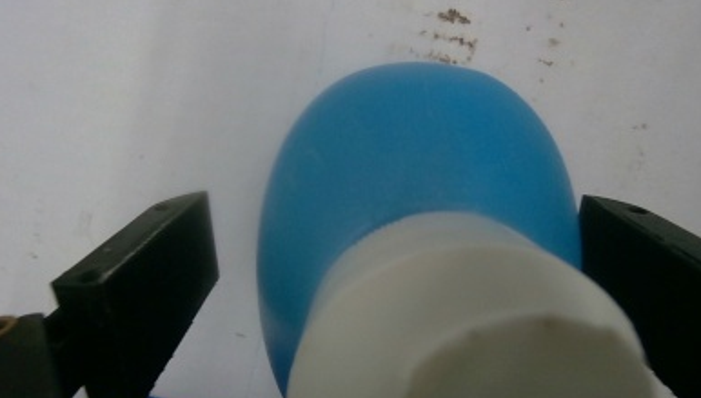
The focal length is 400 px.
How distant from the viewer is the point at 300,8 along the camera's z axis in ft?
0.658

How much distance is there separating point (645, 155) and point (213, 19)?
243 millimetres

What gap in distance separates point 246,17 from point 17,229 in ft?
0.586

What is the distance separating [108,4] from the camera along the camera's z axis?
0.659ft

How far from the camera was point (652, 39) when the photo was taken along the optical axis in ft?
0.662

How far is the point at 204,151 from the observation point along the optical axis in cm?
21.6

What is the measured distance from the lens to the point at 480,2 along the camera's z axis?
19.9 centimetres

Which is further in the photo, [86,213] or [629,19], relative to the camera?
[86,213]

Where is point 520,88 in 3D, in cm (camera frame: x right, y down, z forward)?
(9.0, -5.9, 20.7)

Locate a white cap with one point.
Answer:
(476,333)

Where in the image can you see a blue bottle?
(402, 169)

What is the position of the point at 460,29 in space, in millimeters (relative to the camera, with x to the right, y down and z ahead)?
(57, -87, 202)

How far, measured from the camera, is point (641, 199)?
21.8cm

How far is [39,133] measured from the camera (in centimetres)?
21.4

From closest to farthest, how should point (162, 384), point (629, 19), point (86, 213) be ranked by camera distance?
point (629, 19) → point (86, 213) → point (162, 384)

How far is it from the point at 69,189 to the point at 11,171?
1.29 inches

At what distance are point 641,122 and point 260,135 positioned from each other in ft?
0.677

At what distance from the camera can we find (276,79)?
0.208m

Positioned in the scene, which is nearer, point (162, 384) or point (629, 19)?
point (629, 19)
